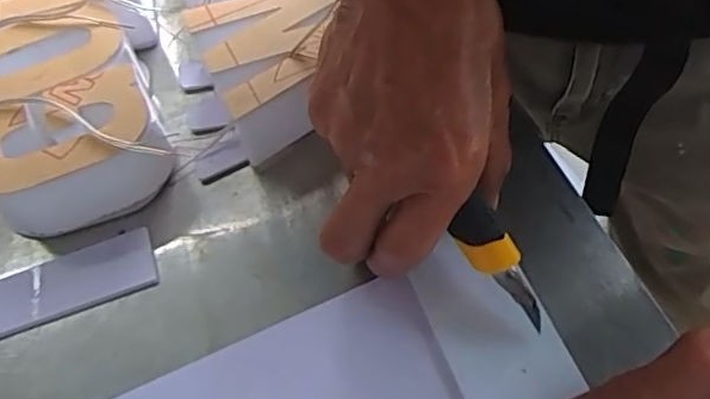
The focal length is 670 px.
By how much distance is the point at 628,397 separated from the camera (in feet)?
0.854

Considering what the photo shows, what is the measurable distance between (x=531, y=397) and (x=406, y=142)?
0.122m

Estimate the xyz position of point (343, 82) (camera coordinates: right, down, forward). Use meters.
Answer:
(-0.004, -0.047, 0.265)

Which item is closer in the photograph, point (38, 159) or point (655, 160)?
point (38, 159)

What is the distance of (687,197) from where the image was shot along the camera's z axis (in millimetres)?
466

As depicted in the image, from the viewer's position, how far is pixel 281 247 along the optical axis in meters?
0.342

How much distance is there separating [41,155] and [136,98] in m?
0.051

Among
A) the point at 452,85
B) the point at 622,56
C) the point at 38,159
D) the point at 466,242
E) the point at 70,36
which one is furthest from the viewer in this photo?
the point at 622,56

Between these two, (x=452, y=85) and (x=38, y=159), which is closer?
(x=452, y=85)

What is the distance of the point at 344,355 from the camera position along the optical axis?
0.307 metres

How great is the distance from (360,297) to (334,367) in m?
0.033

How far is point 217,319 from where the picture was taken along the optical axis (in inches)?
12.77

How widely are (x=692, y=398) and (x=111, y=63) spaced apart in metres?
0.308

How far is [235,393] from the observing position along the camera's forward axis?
303mm

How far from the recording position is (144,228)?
0.350 metres

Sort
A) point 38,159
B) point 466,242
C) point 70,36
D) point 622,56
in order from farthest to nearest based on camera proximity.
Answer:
point 622,56 > point 70,36 > point 38,159 > point 466,242

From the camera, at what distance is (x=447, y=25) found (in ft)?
0.815

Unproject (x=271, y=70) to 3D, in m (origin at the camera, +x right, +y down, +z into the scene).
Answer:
(-0.042, -0.066, 0.337)

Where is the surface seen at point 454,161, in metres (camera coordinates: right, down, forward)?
(0.038, -0.015, 0.252)

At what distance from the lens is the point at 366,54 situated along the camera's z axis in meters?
0.257

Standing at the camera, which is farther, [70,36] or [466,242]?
[70,36]

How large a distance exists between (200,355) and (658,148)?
13.00 inches

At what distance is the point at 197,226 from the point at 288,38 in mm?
107
